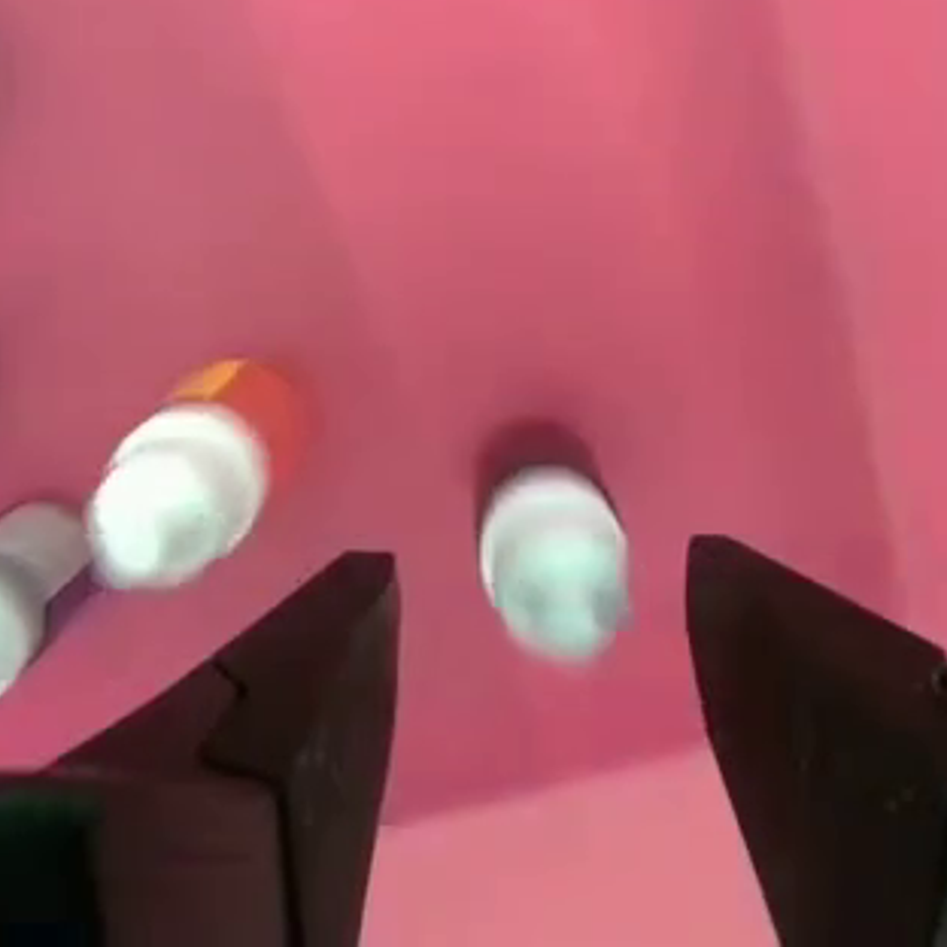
1. How wide must the gripper open to fit around the white cap at 550,532?
1.8 centimeters.
2. depth of the white cap at 550,532
[A] 11.5 centimeters [B] 22.5 centimeters
[A]
